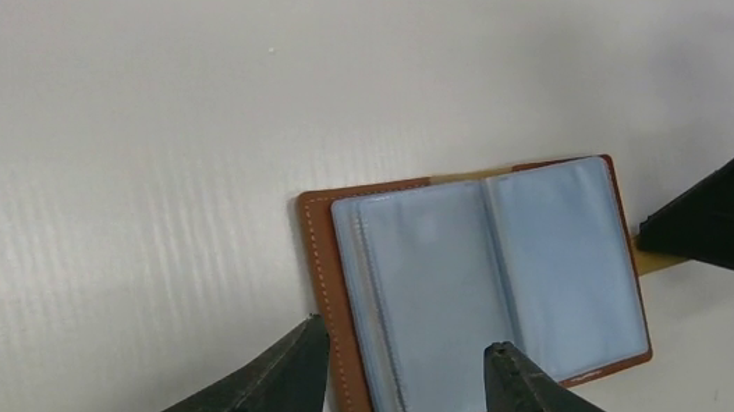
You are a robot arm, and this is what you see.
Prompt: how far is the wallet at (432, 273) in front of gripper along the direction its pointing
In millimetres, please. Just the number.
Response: 63

